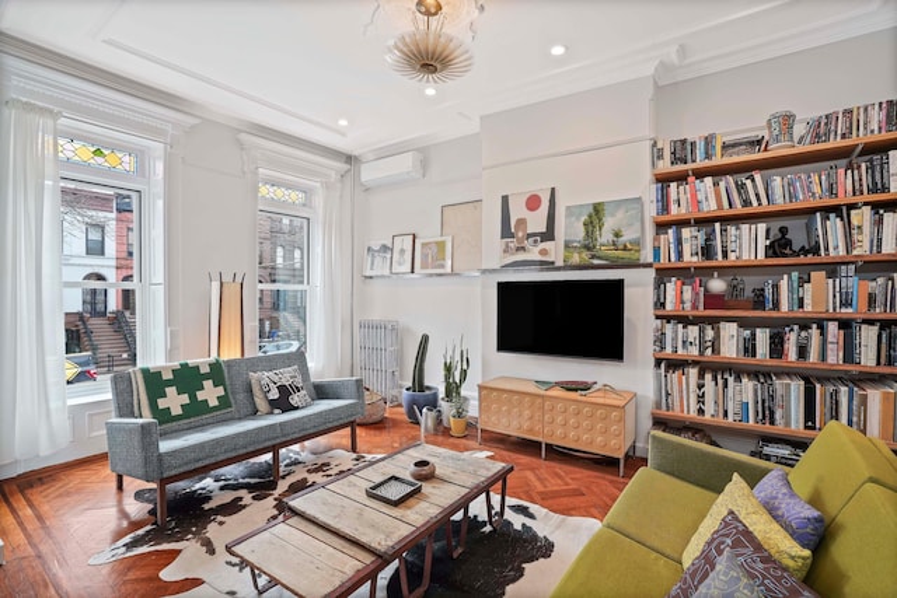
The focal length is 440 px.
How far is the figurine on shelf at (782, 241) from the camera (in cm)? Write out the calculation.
Opposite edges: (783, 225), (783, 257)
Actual size ≈ 21.6 cm
Size in pixels = 257 − 225 = 32 px
Distance = focal length × actual size / size in pixels = 440 × 21.6 / 32 = 297.0 cm
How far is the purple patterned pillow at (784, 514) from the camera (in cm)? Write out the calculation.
Opposite edges: (762, 477), (818, 543)
Actual size ≈ 25.8 cm
Size in pixels = √((818 − 762)² + (543 − 477)²) = 87 px
Distance = focal length × actual size / size in pixels = 440 × 25.8 / 87 = 130.5 cm
